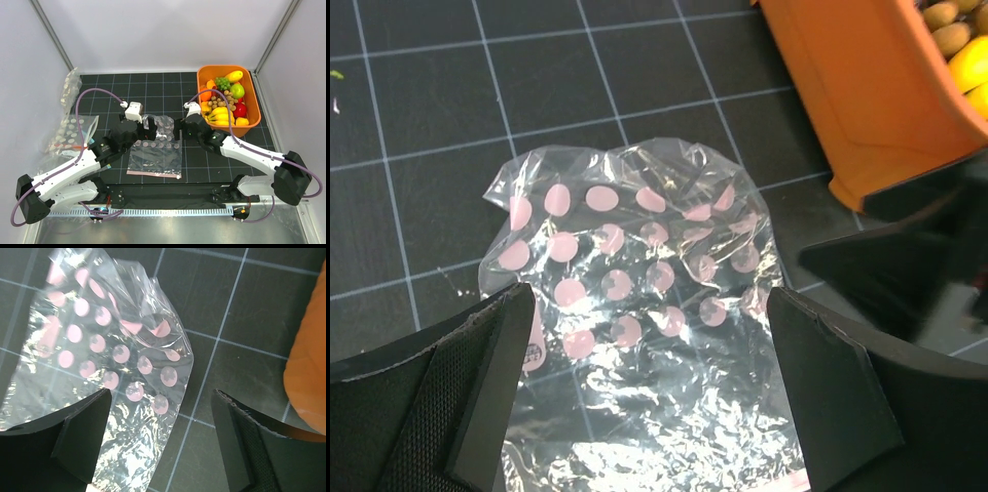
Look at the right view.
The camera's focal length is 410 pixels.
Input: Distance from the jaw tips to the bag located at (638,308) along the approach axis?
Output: 10.2 centimetres
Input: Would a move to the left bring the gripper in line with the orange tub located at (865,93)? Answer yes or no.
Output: No
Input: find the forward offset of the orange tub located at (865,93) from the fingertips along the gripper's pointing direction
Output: 22.9 centimetres
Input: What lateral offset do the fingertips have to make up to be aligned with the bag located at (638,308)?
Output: Left by 1.4 centimetres
